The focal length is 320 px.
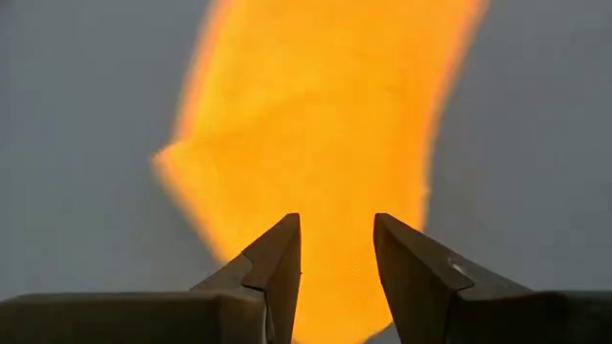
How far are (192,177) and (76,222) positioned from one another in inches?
3.20

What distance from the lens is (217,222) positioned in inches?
8.57

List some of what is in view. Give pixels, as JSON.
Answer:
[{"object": "towel", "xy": [325, 112]}]

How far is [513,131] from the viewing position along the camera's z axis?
10.80 inches

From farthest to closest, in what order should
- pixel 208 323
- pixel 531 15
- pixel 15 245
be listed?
1. pixel 531 15
2. pixel 15 245
3. pixel 208 323

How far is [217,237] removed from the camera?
0.21 m

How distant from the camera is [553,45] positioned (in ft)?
0.96

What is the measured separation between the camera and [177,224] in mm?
218

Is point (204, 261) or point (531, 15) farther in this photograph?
point (531, 15)

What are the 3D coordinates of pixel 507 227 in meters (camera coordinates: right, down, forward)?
(0.159, 0.044, 0.245)

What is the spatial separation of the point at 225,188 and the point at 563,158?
29.0 centimetres

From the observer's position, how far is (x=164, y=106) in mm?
247

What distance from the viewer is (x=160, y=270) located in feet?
0.68

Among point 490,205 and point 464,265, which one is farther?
point 490,205

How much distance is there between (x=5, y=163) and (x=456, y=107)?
1.140 feet

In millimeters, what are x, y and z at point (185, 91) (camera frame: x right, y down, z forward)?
(-97, -65, 253)

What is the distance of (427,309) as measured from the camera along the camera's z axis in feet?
0.22

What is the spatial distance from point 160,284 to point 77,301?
0.627 feet
